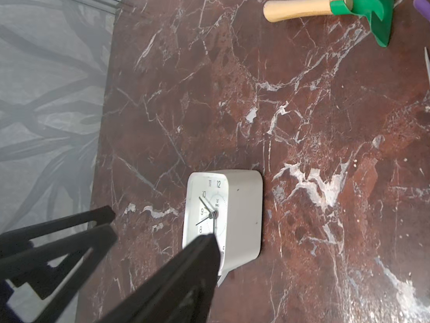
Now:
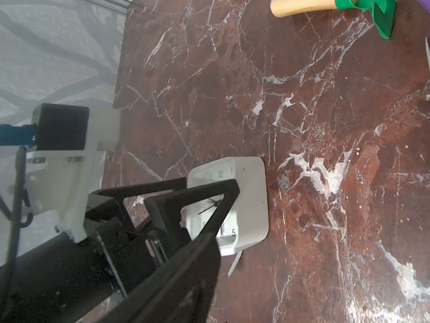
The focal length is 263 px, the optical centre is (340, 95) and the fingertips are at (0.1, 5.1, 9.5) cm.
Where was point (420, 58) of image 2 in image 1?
[419, 68]
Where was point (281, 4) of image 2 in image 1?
[274, 9]
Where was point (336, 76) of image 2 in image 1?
[332, 84]
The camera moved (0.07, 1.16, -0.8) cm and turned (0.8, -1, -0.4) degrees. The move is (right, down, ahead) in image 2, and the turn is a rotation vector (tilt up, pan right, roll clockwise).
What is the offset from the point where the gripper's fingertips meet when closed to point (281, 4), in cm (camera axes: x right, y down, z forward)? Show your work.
In image 1: (274, 9)
Lens distortion: small
Without the rotation = (274, 9) rotated by (-0.8, 1, 0.4) degrees = (280, 13)
Disparity in y = 13 − 4 = 9 px, too small to triangulate
Depth ≈ 29.3 cm
Right of the camera ≈ -6.6 cm
Down from the camera ≈ -9.4 cm
From the fingertips = (right, down, depth) − fingertips = (-6.6, -9.4, 29.3) − (0.1, 5.1, 9.5) = (-6.7, -14.5, 19.8) cm
Between the fingers? no
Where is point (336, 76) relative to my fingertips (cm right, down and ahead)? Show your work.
In image 1: (332, 84)
Lens distortion: small, but non-square pixels can throw off triangulation
Depth ≈ 26.5 cm
Right of the camera ≈ -0.4 cm
Down from the camera ≈ -1.7 cm
From the fingertips = (right, down, depth) − fingertips = (-0.4, -1.7, 26.5) − (0.1, 5.1, 9.5) = (-0.5, -6.8, 17.0) cm
Between the fingers? no
